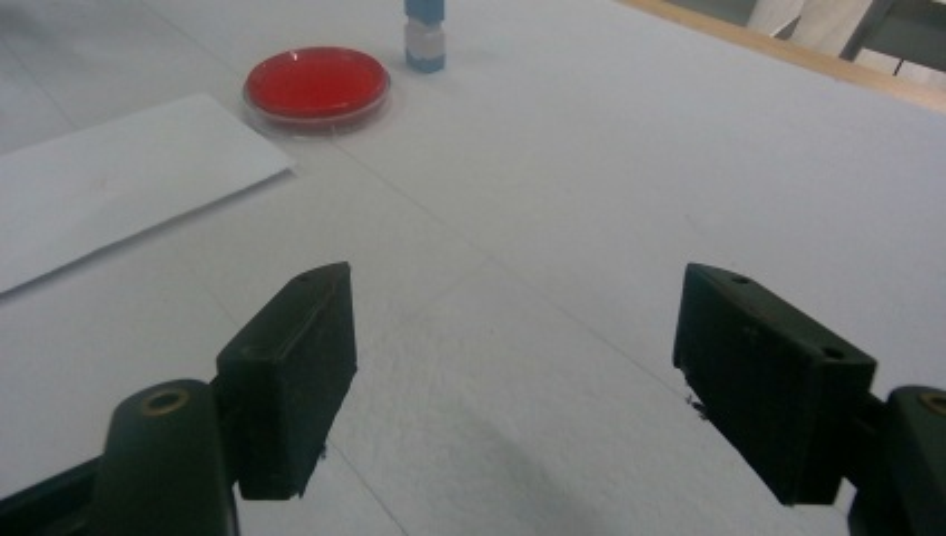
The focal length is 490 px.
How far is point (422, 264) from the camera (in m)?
0.200
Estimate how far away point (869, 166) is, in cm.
26.2
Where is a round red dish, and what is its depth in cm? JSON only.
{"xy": [320, 83], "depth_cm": 27.1}
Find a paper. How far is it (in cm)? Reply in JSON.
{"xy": [99, 184], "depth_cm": 22.4}
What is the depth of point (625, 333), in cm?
18.1
